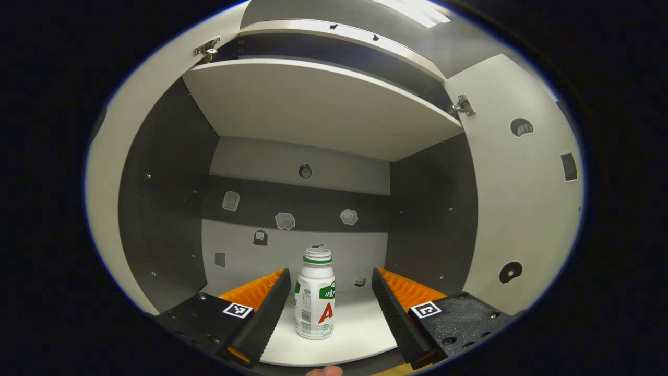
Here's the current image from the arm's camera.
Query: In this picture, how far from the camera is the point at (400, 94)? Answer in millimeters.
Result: 197 mm
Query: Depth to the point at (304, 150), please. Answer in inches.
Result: 16.4 in
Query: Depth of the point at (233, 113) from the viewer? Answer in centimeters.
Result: 25.6 cm
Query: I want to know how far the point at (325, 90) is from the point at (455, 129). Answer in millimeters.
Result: 262 mm
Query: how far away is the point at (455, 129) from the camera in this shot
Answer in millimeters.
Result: 247 mm
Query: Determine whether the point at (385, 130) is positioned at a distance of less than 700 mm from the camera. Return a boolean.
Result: True
